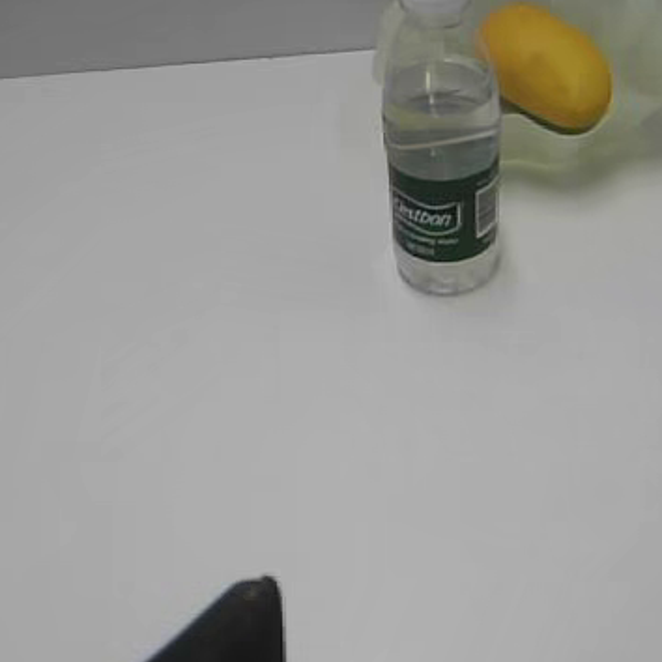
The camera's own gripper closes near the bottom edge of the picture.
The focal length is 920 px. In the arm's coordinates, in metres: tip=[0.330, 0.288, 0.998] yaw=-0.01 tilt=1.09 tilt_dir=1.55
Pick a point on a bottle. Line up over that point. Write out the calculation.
Bottle: pixel (442, 109)
Spot straight below the gripper: below the picture
Error right in the picture ≈ -0.009 m
Error up in the picture ≈ 0.335 m
Picture right, in the arm's axes = (cos(yaw), sin(yaw)) = (cos(-0.01), sin(-0.01)) = (1.000, -0.010)
Picture up, in the arm's axes = (-sin(yaw), cos(yaw)) = (0.010, 1.000)
Move = error right * picture right + error up * picture up = -0.009 * (1.000, -0.010) + 0.335 * (0.010, 1.000) = (-0.006, 0.335) m
Target = tip + move = (0.330, 0.288) + (-0.006, 0.335) = (0.324, 0.623) m
Distance to move = sqrt((-0.006)^2 + 0.335^2) = 0.335 m
Lined up before the move (within 0.02 m)? 0.335 >= 0.02, so no
